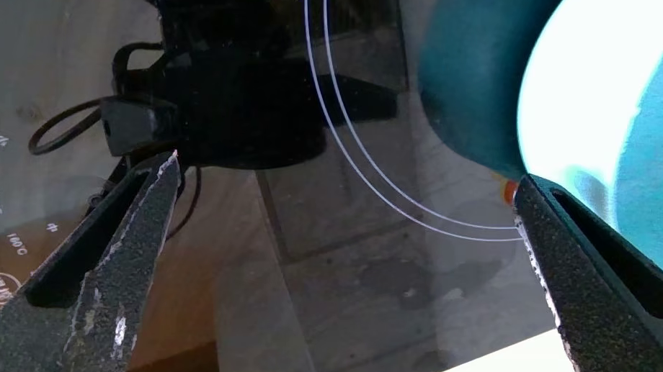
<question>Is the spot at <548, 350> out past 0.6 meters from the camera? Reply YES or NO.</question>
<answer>NO.</answer>
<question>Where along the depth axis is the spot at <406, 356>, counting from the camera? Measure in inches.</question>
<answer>8.3 inches.</answer>
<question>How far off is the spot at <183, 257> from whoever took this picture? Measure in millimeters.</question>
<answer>158 millimeters.</answer>
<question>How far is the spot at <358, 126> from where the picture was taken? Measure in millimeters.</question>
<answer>158 millimeters.</answer>
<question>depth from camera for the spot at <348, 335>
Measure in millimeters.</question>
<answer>195 millimeters.</answer>
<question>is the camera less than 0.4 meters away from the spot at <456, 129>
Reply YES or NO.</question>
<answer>YES.</answer>
